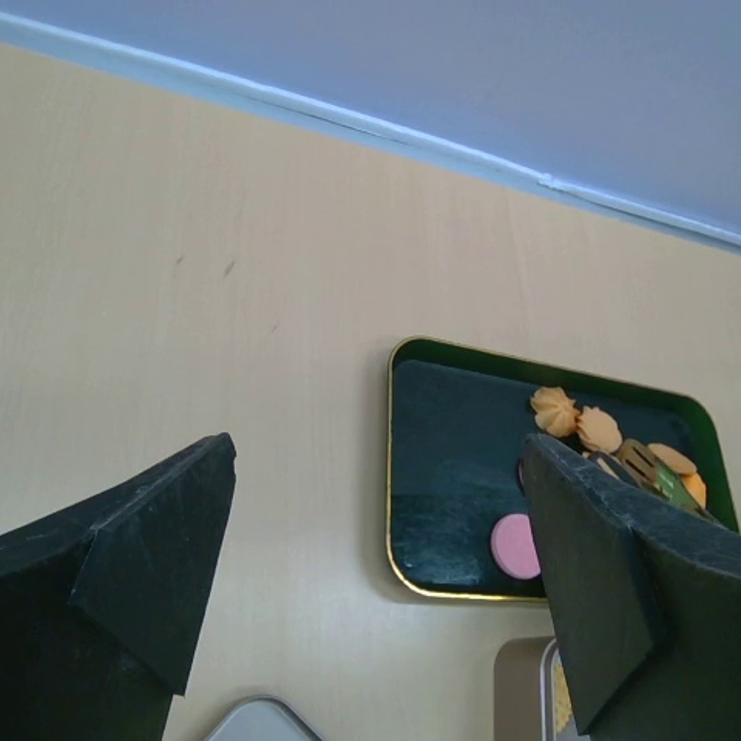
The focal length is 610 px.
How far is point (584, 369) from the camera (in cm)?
52.7
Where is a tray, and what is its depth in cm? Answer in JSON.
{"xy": [460, 409], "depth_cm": 45.5}
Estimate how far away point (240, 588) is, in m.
0.345
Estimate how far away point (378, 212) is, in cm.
51.0
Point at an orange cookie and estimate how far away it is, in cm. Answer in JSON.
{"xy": [598, 428], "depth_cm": 47.7}
